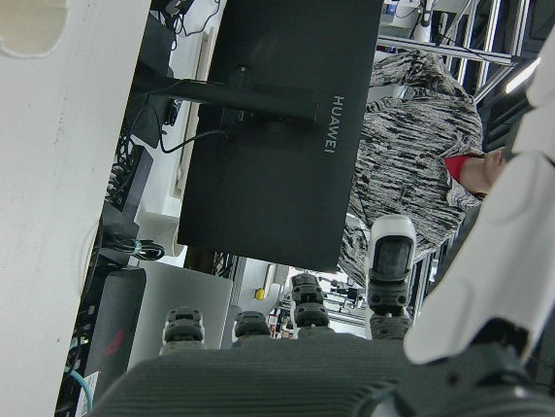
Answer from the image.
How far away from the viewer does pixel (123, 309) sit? Its depth is about 0.821 m.
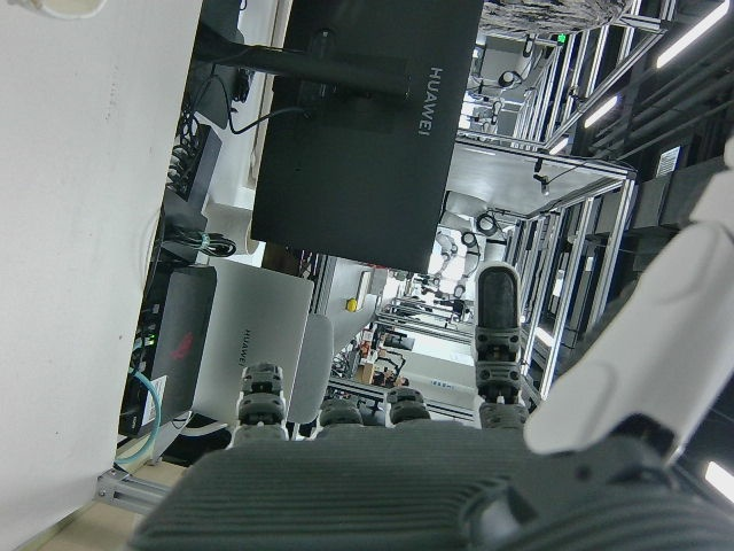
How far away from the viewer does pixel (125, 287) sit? Its depth is about 0.632 m.
